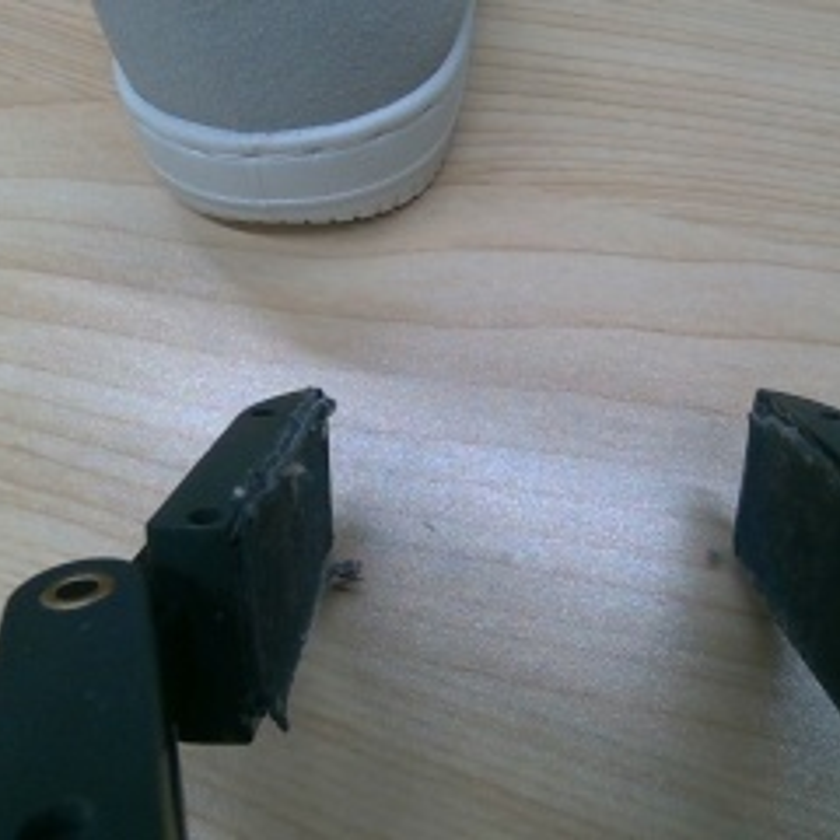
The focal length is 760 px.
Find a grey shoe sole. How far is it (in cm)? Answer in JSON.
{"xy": [344, 169], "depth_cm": 12.0}
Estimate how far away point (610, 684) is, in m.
0.10
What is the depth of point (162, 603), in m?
0.06
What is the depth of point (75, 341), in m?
0.12
